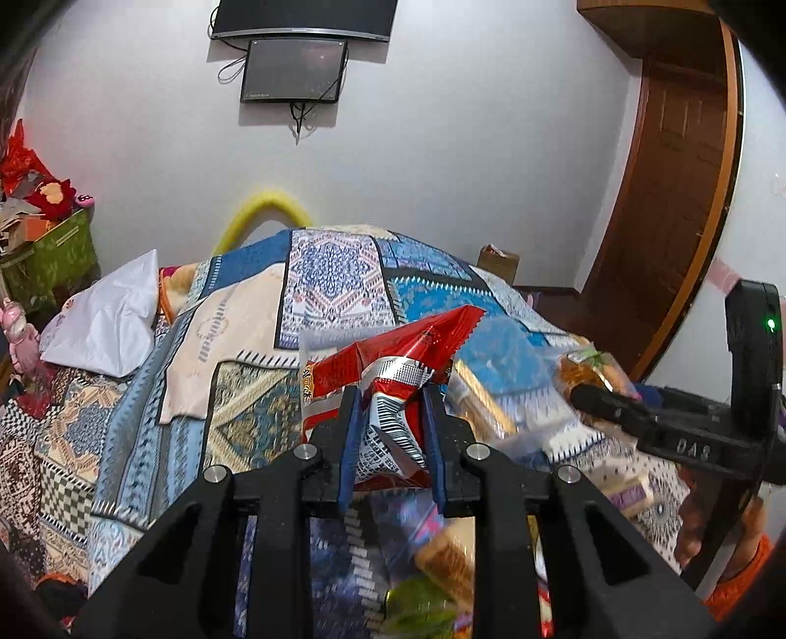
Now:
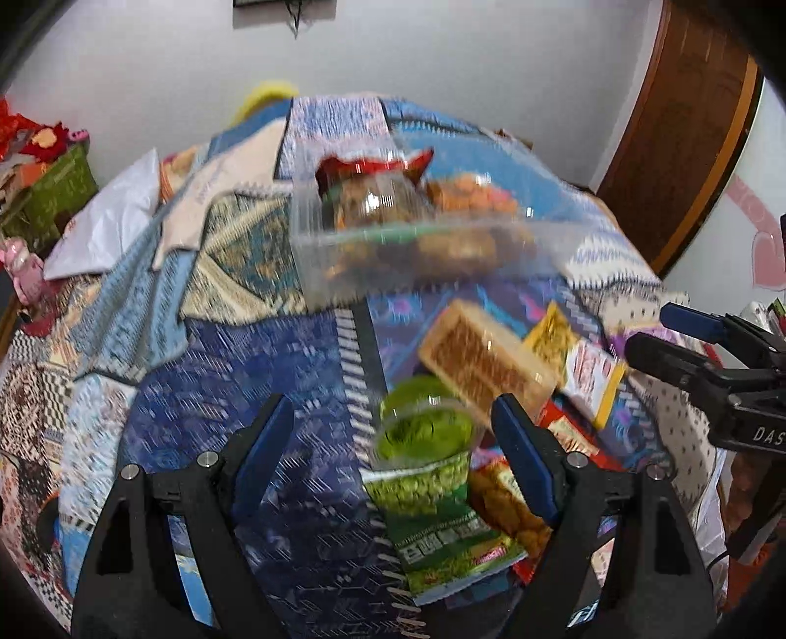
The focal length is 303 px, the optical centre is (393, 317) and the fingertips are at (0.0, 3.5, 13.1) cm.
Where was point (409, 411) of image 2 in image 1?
[410, 612]
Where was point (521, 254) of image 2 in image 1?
[506, 444]
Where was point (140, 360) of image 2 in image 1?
[159, 514]
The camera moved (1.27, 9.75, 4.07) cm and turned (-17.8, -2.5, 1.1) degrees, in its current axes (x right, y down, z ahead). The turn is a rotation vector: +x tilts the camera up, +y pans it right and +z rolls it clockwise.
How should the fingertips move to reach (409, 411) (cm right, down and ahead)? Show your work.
Same point in image 1: (410, 612)
Lens distortion: too large to triangulate
Depth by eye ≈ 13.6 cm
Right of the camera = (x − centre x) × depth / focal length = (409 − 393) × 13.6 / 303 = 0.7 cm
Down from the camera = (y − centre y) × depth / focal length = (411 − 317) × 13.6 / 303 = 4.2 cm
From the fingertips = (right, down, depth) − fingertips = (0.7, 4.2, 13.6) − (0.0, 3.5, 13.1) = (0.7, 0.7, 0.5) cm
Would closing now pinch that exact spot? yes
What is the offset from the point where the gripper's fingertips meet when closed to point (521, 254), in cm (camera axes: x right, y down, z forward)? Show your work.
Same point in image 1: (506, 444)
Lens distortion: too large to triangulate
Depth by eye ≈ 23.3 cm
Right of the camera ≈ 10.6 cm
Down from the camera ≈ -5.3 cm
From the fingertips = (right, down, depth) − fingertips = (10.6, -5.3, 23.3) − (0.0, 3.5, 13.1) = (10.6, -8.8, 10.2) cm
Would closing now pinch that exact spot? no
